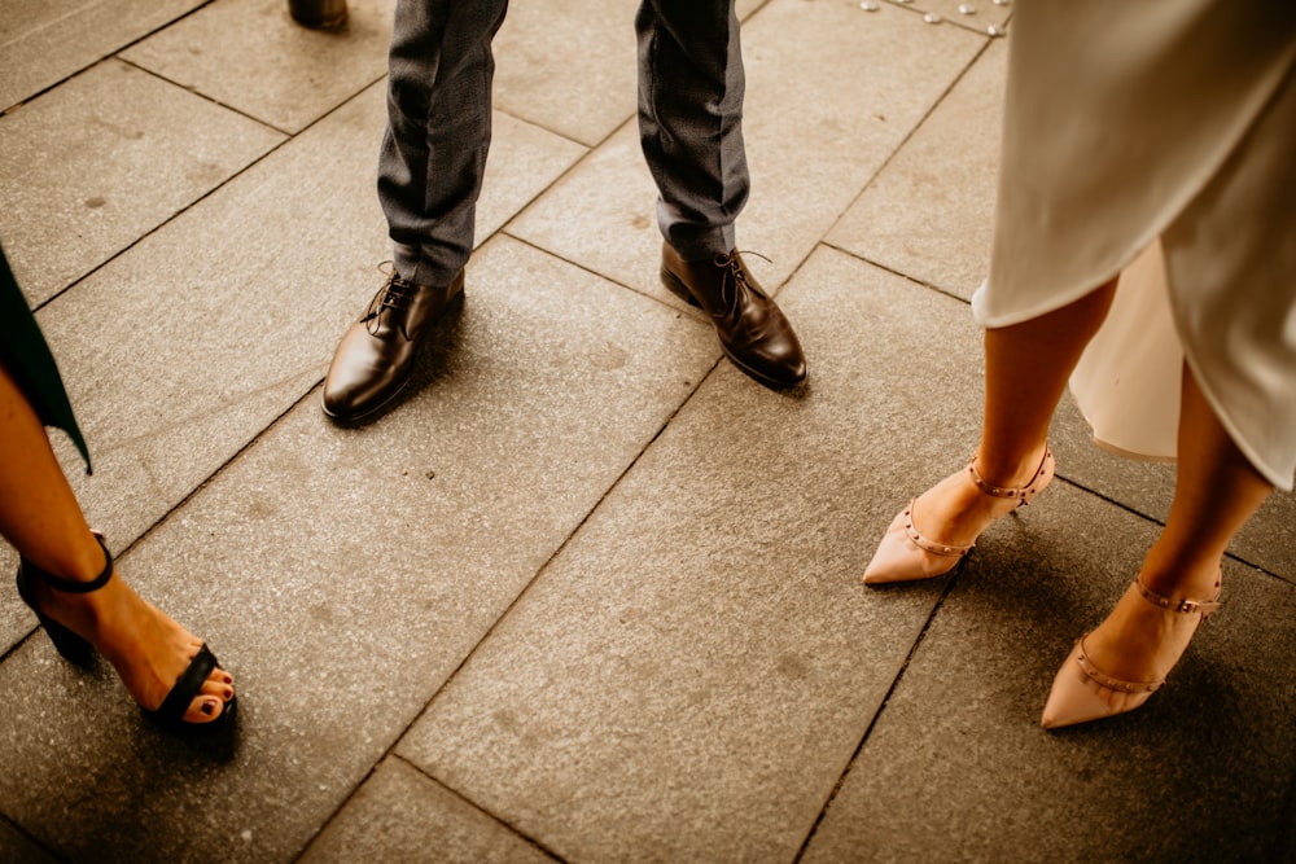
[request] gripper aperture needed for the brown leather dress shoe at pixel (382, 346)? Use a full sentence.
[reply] The breadth of the brown leather dress shoe at pixel (382, 346) is about 8.5 cm.
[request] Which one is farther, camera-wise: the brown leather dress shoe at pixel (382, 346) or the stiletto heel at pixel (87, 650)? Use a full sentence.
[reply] Of the brown leather dress shoe at pixel (382, 346) and the stiletto heel at pixel (87, 650), the more remote from the camera is the brown leather dress shoe.
